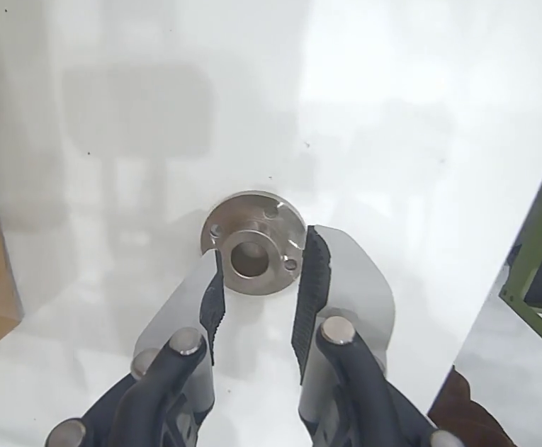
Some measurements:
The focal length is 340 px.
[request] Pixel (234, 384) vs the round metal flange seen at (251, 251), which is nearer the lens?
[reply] In this photo, of pixel (234, 384) and the round metal flange seen at (251, 251), the one closer to the camera is the round metal flange seen at (251, 251).
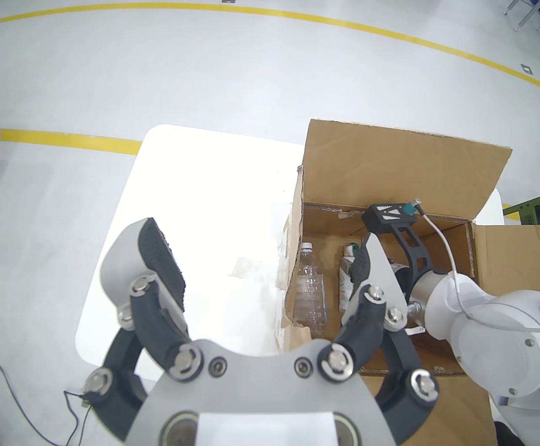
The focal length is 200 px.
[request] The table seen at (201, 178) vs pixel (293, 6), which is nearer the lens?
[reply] In this photo, of the table seen at (201, 178) and pixel (293, 6), the one closer to the camera is the table seen at (201, 178).
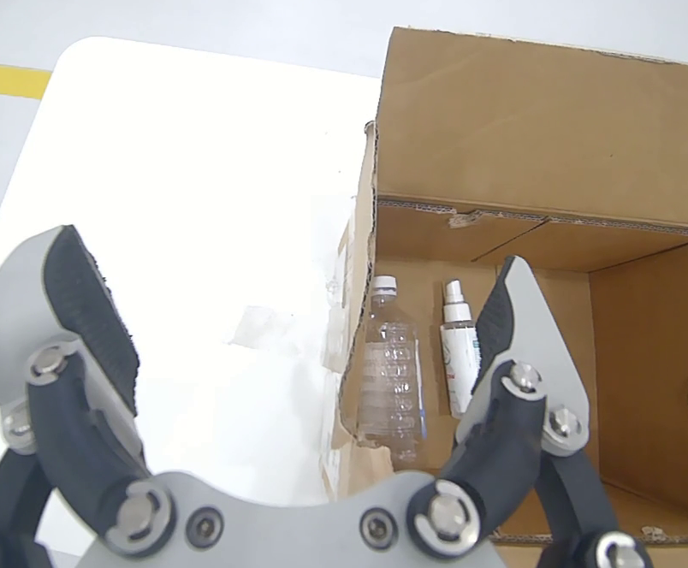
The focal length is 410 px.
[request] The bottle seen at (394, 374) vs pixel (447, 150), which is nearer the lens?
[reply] In this photo, of the bottle seen at (394, 374) and pixel (447, 150), the one closer to the camera is pixel (447, 150).
